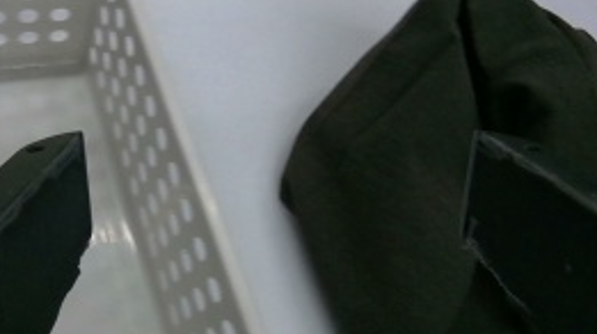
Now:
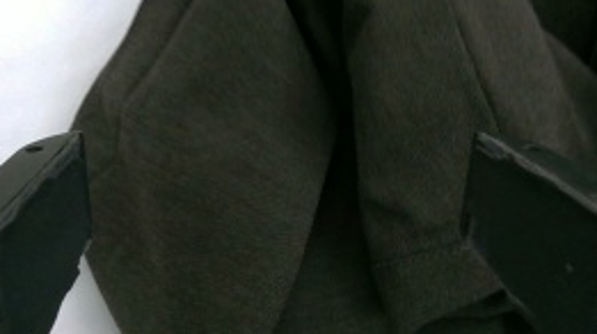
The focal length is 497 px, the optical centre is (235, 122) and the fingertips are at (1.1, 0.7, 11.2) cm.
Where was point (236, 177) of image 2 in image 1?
[435, 210]
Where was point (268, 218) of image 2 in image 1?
[454, 243]
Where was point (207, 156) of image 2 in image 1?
[418, 192]
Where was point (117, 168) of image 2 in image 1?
[335, 186]
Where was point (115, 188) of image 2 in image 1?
[334, 201]
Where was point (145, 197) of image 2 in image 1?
[368, 212]
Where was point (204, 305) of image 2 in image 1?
[410, 293]
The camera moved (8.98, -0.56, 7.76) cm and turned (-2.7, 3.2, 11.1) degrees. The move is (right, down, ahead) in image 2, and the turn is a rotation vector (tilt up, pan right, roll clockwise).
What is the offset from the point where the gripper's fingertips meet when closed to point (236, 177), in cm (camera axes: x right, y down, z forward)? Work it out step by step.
In image 1: (435, 210)
Lens distortion: small
Without the rotation = (435, 210) rotated by (2.7, -3.2, -11.1) degrees = (413, 148)
Shift in x = 413 - 236 = 177 px
Pixels from centre = 413 - 235 = 178 px
Depth = (focal length * move right - pixels from centre * move ahead) / shift = (497 * 8.98 - 178 * 7.76) / 177 = (4463.06 - 1381.28) / 177 = 3081.78 / 177 = 17.4 cm
Right of the camera = (x - centre x) * depth / focal length = (236 - 235) * 17.4 / 497 = 0.0 cm
Down from the camera = (y - centre y) * depth / focal length = (177 - 122) * 17.4 / 497 = 1.9 cm
Offset = (right, down, depth) - fingertips = (0.0, 1.9, 17.4) - (1.1, 0.7, 11.2) = (-1.1, 1.2, 6.2) cm
Between the fingers? no
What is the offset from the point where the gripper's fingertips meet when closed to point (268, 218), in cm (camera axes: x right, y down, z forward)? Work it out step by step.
In image 1: (454, 243)
Lens distortion: small
Without the rotation = (454, 243) rotated by (2.7, -3.2, -11.1) degrees = (436, 176)
Shift in x = 436 - 268 = 168 px
Pixels from centre = 436 - 235 = 201 px
Depth = (focal length * move right - pixels from centre * move ahead) / shift = (497 * 8.98 - 201 * 7.76) / 168 = (4463.06 - 1559.76) / 168 = 2903.3 / 168 = 17.3 cm
Right of the camera = (x - centre x) * depth / focal length = (268 - 235) * 17.3 / 497 = 1.1 cm
Down from the camera = (y - centre y) * depth / focal length = (218 - 122) * 17.3 / 497 = 3.3 cm
Offset = (right, down, depth) - fingertips = (1.1, 3.3, 17.3) - (1.1, 0.7, 11.2) = (0.0, 2.6, 6.1) cm
Between the fingers? no
